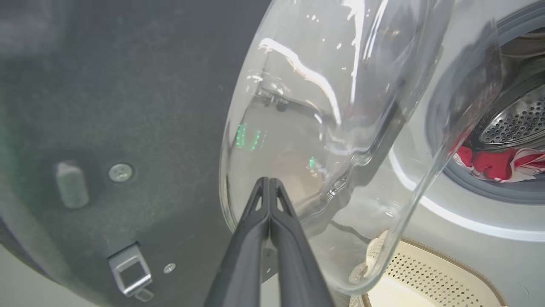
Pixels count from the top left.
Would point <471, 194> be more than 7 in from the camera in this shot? yes
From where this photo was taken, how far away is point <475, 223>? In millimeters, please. 383 mm
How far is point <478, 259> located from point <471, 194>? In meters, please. 0.162 m
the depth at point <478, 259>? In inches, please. 15.9 in
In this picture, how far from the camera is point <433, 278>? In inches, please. 17.4 in
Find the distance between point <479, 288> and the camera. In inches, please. 15.2 in
